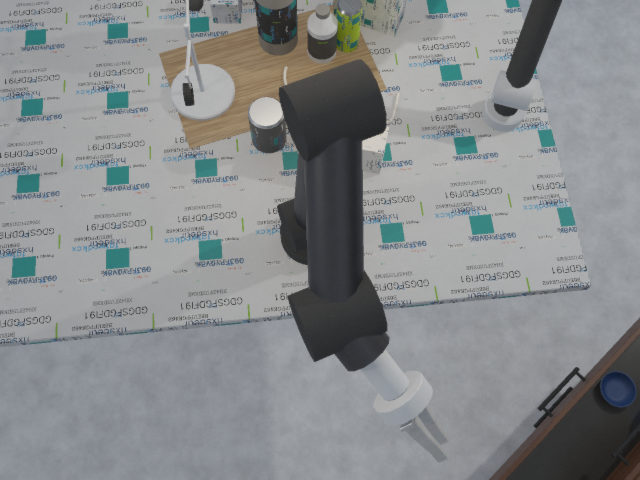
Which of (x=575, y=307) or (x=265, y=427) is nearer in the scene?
(x=265, y=427)

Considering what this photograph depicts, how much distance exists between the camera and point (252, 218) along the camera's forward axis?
1.441 m

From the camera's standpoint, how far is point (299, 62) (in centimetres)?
157.9

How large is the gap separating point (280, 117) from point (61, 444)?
1.221 m

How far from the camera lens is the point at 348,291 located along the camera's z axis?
903mm

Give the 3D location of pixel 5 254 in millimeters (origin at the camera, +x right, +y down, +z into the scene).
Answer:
(-625, 29, 1407)

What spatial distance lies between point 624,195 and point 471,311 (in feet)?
2.176

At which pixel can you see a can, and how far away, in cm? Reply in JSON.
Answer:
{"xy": [267, 125], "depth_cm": 139.3}

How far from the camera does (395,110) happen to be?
152.9cm

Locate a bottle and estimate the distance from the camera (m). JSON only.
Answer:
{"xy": [322, 35], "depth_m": 1.486}

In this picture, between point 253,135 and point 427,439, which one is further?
point 253,135

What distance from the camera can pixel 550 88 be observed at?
2468mm

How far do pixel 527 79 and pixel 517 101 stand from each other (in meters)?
0.047

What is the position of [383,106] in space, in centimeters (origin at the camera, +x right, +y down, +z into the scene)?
(7.6, -15.9, 84.2)

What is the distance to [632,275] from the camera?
2.219m

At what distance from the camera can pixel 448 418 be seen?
2.053 metres

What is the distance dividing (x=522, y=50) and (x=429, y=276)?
472mm

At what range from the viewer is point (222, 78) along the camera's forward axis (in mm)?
1545

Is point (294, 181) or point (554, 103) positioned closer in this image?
point (294, 181)
